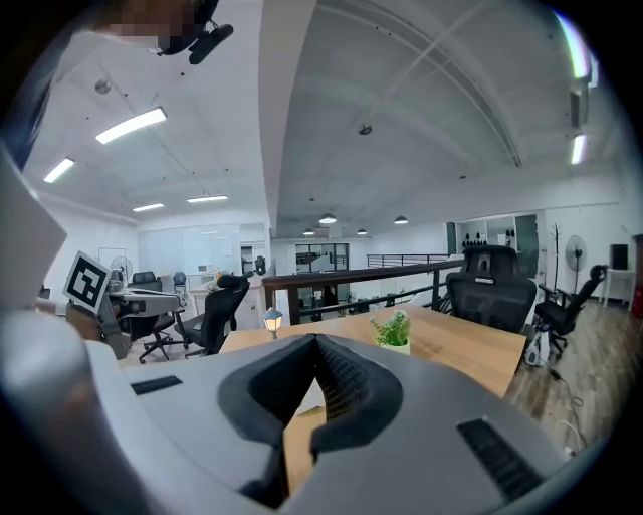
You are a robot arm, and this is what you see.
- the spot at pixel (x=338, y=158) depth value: 3142mm.
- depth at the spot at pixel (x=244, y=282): 1184mm.
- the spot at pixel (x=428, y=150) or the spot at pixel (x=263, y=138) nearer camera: The spot at pixel (x=263, y=138).
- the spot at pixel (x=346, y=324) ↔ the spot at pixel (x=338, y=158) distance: 3596mm.
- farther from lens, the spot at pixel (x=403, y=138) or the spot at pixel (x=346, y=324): The spot at pixel (x=403, y=138).
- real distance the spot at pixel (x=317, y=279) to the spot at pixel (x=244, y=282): 677mm.
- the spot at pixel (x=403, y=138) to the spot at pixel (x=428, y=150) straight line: 803mm.
